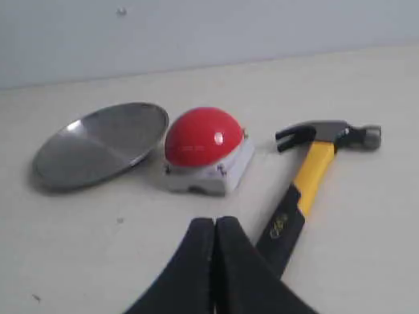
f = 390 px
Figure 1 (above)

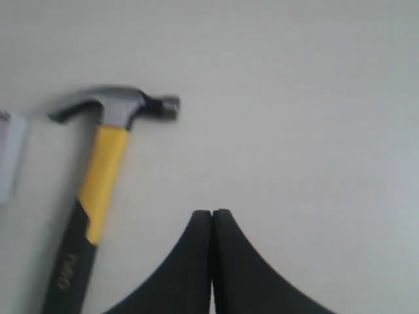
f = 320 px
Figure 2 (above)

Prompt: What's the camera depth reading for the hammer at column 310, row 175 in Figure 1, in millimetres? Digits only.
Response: 394

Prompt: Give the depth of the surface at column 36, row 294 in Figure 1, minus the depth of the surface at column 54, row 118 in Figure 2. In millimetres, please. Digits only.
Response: 99

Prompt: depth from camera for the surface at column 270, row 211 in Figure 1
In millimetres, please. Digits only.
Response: 399

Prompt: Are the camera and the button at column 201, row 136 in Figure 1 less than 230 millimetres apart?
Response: Nope

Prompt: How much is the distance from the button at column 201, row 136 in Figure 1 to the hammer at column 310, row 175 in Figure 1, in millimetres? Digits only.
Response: 121

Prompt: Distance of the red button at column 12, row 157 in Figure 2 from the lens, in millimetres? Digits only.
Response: 292

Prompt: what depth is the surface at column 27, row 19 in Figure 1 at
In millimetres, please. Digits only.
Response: 827

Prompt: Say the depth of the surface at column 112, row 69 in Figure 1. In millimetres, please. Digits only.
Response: 843

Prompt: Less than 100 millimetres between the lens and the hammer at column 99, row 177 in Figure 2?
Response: Nope

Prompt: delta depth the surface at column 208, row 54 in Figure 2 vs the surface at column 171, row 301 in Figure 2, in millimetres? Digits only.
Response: 256

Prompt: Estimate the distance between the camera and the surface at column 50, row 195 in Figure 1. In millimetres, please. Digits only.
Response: 534

